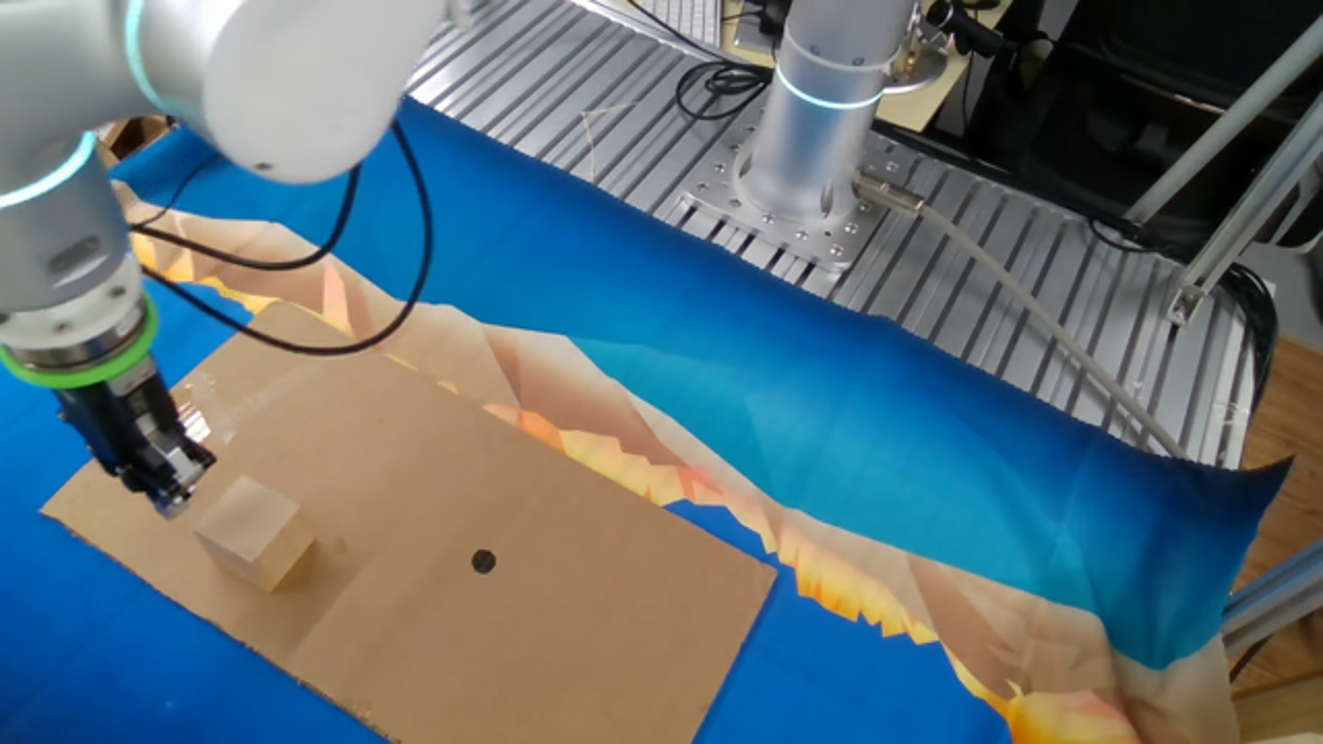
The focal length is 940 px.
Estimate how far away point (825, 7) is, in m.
0.942
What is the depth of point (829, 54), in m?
0.972
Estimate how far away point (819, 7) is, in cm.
94.7
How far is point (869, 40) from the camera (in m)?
0.954
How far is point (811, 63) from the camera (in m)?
0.990
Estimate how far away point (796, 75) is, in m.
1.013
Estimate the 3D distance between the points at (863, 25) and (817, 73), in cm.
7.2
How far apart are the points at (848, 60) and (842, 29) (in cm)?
3.5
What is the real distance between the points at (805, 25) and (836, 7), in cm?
4.5
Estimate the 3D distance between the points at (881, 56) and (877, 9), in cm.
6.2
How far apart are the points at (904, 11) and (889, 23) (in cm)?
1.9
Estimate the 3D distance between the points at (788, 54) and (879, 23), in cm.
11.0
